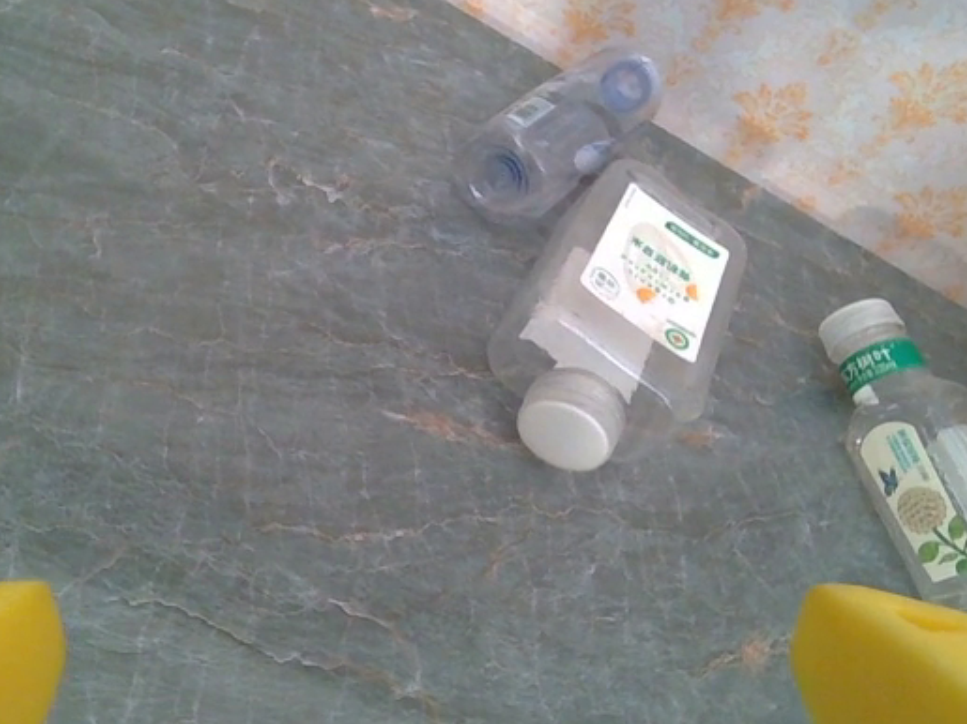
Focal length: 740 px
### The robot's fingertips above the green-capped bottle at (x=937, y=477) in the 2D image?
no

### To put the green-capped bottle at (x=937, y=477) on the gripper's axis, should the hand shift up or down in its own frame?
down

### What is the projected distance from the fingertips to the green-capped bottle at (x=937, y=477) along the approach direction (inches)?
roughly 8.8 in

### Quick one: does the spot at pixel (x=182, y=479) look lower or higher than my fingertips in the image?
higher

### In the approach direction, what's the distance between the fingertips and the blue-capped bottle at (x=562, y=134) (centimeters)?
roughly 30.3 cm

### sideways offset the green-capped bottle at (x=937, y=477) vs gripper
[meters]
right: 0.245 m

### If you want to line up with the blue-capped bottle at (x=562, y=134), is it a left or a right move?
right

